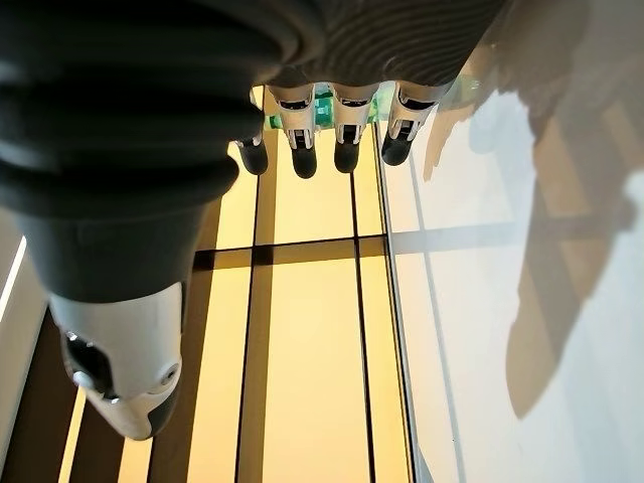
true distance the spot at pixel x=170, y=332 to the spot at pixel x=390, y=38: 9.1 cm
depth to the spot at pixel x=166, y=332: 7.7 cm
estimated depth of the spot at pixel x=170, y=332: 7.8 cm
